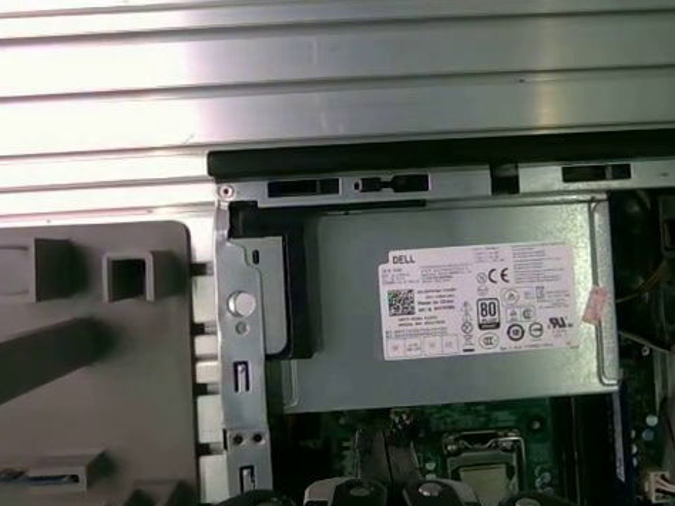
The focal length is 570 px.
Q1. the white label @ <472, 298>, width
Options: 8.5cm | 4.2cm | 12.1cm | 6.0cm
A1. 4.2cm

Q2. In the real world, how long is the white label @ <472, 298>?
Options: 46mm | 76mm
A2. 76mm

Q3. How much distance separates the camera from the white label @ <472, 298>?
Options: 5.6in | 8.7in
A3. 8.7in

